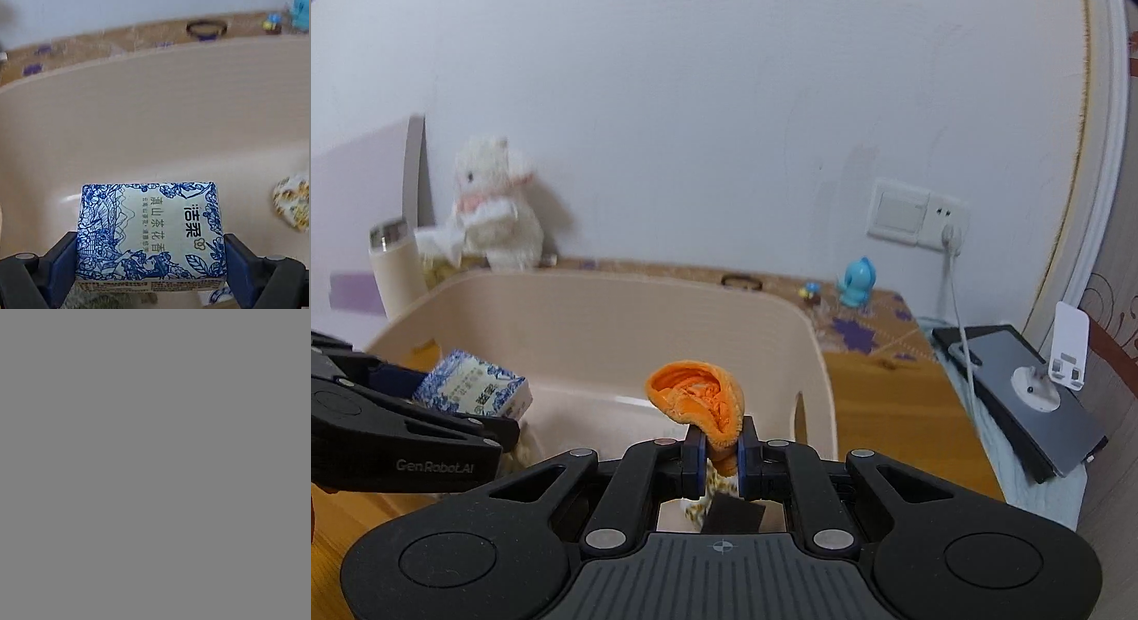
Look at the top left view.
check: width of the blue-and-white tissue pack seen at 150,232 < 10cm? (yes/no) Yes
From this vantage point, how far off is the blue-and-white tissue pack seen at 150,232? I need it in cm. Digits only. 14.4
